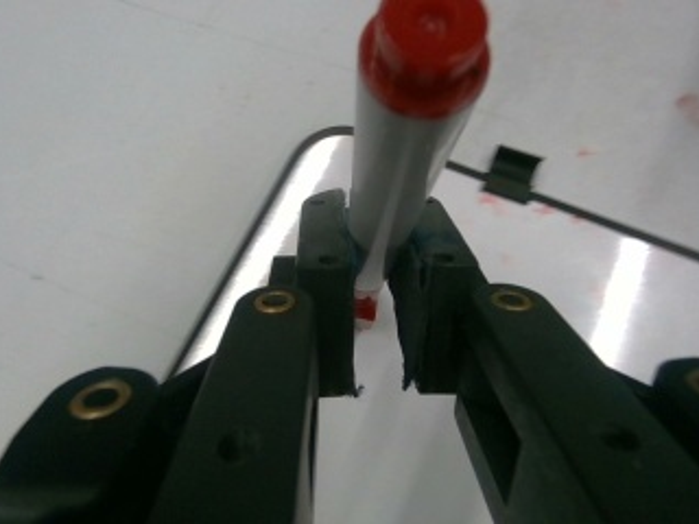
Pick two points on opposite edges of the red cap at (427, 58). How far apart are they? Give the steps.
Real size ≈ 1.4 cm
Endpoints: (359, 58), (488, 58)
Apparent size = 488 - 359 = 129 px
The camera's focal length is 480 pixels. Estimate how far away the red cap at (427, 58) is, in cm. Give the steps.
Depth = focal length * real size / apparent size = 480 * 1.4 / 129 = 5.2 cm
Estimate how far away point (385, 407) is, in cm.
14.2
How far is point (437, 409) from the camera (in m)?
0.141
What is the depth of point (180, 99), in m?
0.188
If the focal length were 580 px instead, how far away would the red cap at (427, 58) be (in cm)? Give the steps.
Depth = focal length * real size / apparent size = 580 * 1.4 / 129 = 6.3 cm
